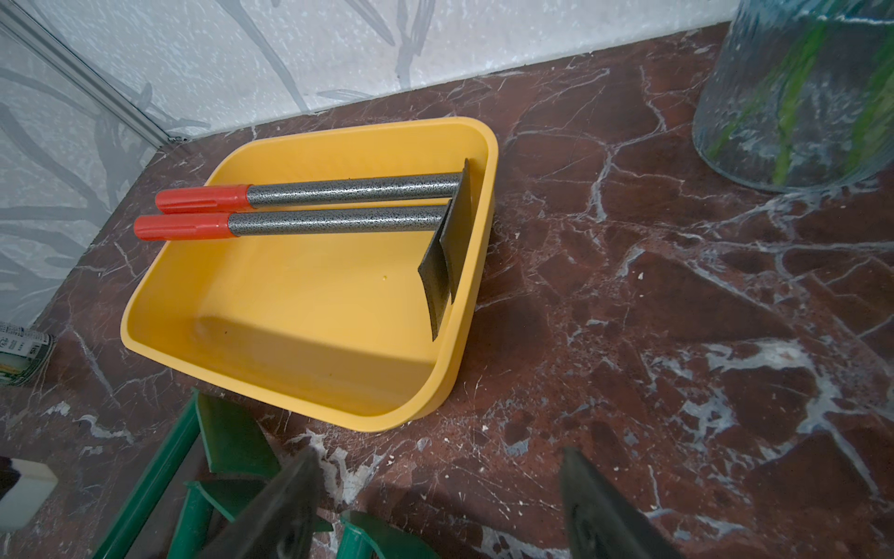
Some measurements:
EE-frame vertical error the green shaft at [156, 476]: down: 18.1 cm
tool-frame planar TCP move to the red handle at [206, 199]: left: 24.5 cm, up: 1.3 cm
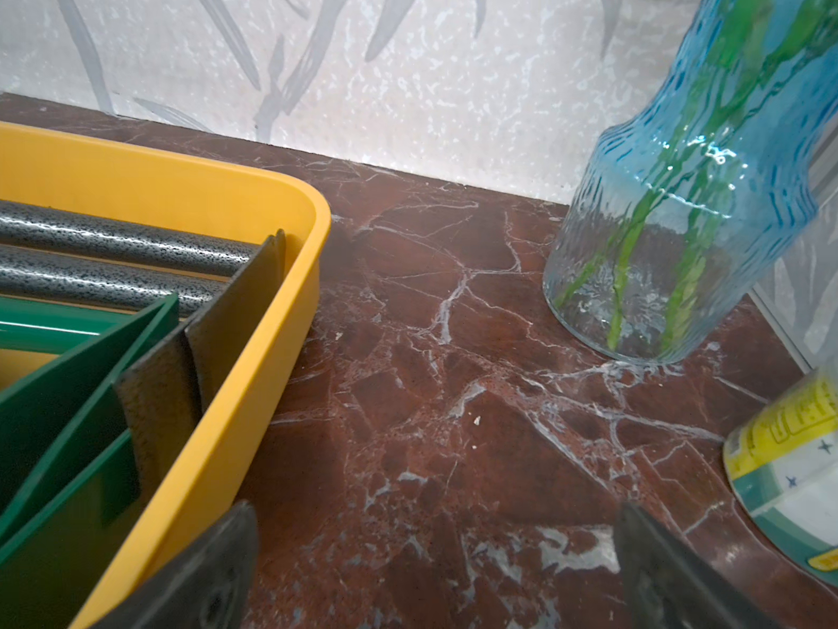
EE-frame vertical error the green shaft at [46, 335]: up: 0.4 cm
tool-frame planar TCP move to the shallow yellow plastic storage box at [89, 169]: left: 22.4 cm, up: 6.2 cm
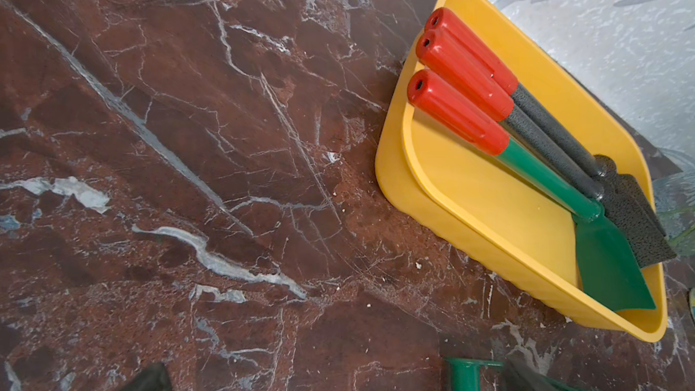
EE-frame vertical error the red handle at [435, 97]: up: 3.8 cm
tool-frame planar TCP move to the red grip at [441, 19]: right: 8.7 cm, up: 8.5 cm
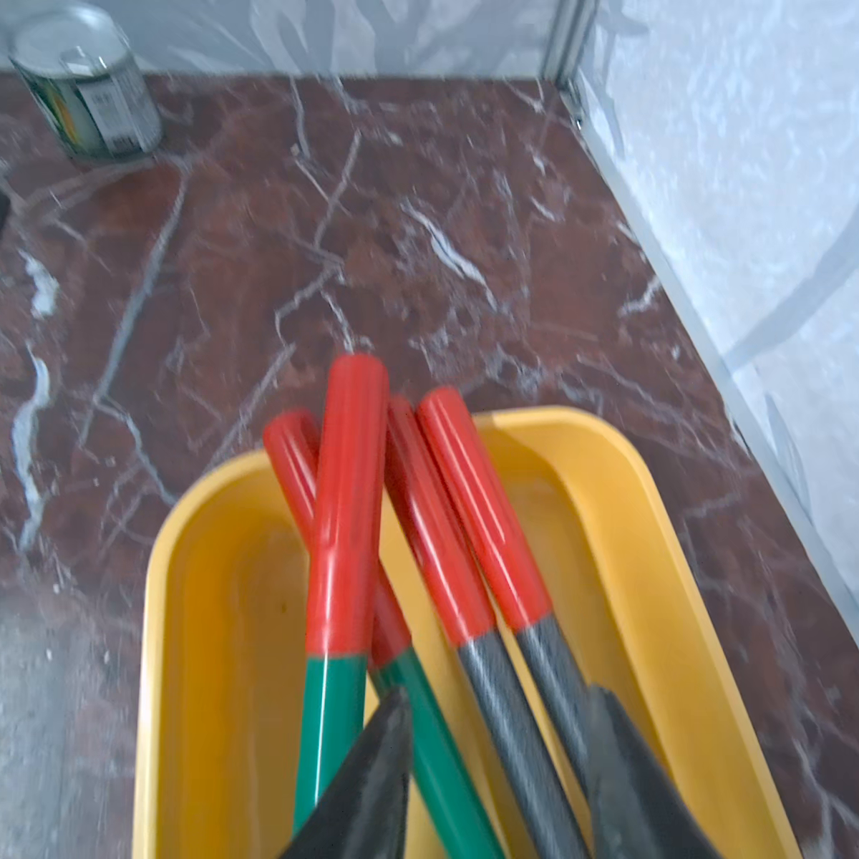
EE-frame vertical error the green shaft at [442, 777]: down: 12.2 cm
